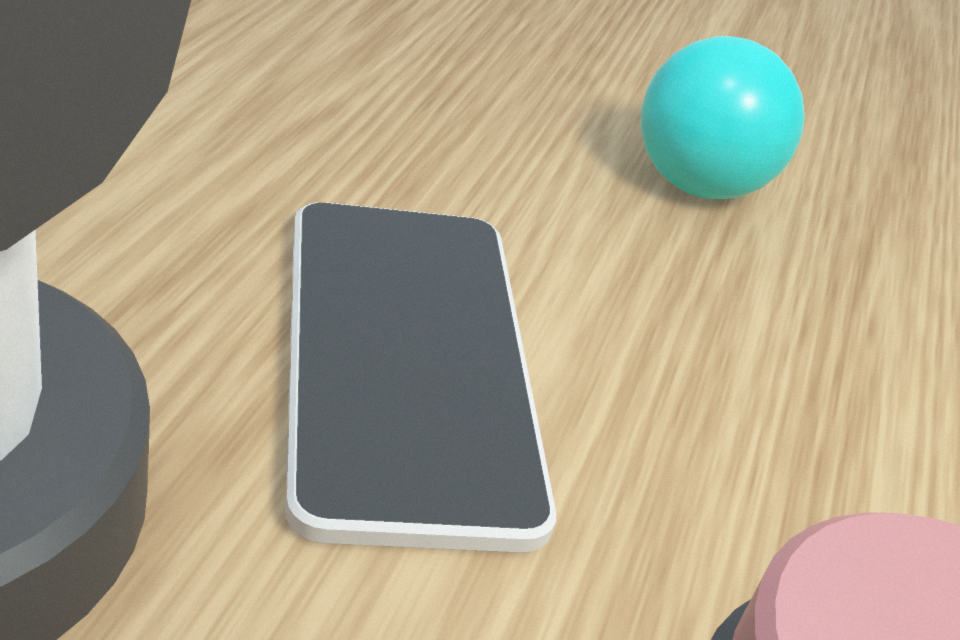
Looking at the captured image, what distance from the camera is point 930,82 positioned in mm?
600

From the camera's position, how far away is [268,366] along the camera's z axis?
343 mm

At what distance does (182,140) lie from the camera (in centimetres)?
42.7

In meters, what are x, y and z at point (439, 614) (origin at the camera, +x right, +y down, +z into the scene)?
(-0.010, 0.070, 0.286)

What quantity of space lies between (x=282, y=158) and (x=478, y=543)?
0.611 ft

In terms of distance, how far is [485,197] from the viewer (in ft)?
1.431

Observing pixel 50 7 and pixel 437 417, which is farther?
pixel 437 417

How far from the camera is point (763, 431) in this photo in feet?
1.190

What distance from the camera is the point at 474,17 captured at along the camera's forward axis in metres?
0.557

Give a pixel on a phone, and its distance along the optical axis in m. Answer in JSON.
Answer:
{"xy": [409, 386], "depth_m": 0.335}

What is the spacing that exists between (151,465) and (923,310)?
277mm

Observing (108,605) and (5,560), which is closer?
(5,560)

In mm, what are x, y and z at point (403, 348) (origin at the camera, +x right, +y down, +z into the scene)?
(-22, 8, 348)

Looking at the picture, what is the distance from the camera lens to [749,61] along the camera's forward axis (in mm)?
429

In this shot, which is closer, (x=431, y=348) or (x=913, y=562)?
(x=913, y=562)

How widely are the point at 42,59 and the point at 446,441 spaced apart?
0.539 ft

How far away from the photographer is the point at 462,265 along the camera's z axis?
0.386 meters

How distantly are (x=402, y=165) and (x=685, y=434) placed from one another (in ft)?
0.506
